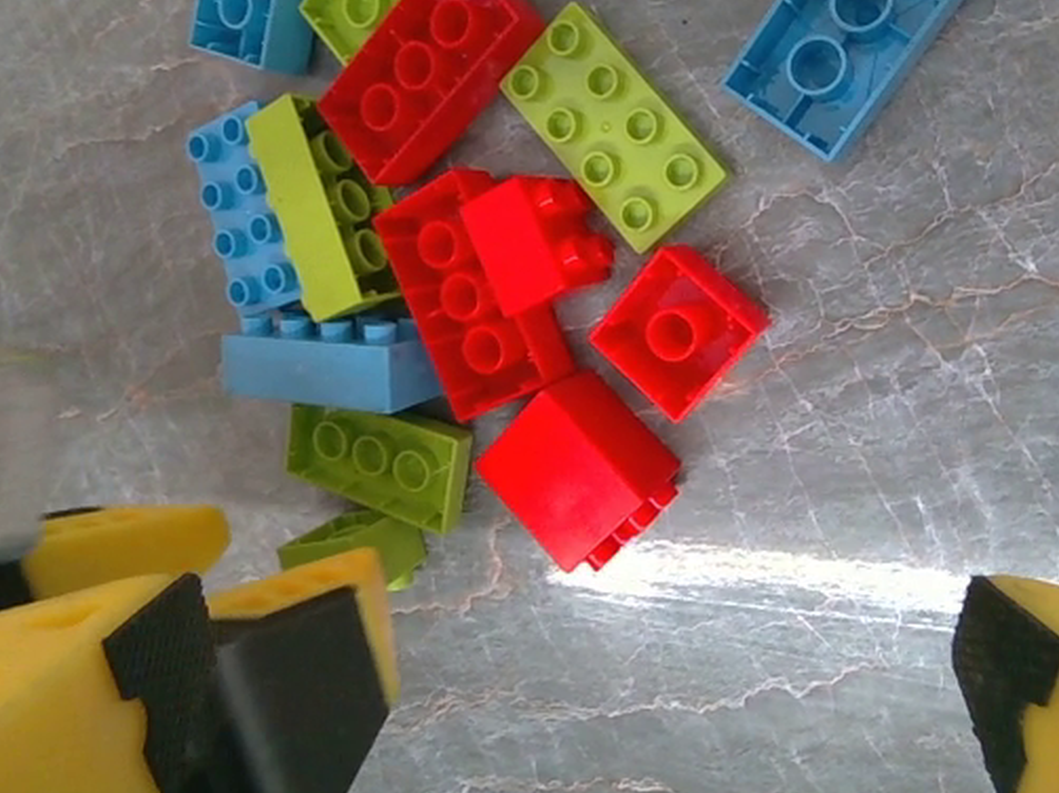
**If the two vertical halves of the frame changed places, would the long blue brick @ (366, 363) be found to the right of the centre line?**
Yes

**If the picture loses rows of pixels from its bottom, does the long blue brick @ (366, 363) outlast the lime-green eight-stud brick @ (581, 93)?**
No

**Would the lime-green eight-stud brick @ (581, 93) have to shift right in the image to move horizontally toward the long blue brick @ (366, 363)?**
No

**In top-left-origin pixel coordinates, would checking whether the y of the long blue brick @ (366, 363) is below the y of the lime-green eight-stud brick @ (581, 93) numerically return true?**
No

